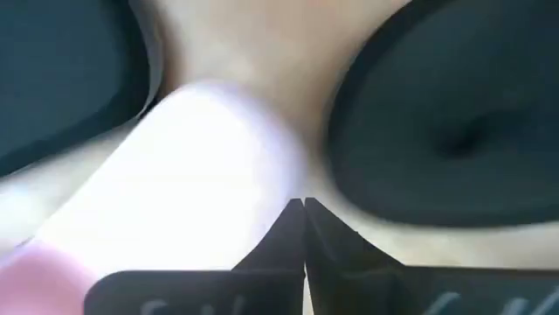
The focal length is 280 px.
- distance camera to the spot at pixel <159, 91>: 14 centimetres
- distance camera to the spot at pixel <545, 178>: 13 centimetres
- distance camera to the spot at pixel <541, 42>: 11 centimetres
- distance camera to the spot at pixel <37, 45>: 13 centimetres
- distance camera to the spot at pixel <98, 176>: 15 centimetres
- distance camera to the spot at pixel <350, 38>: 12 centimetres
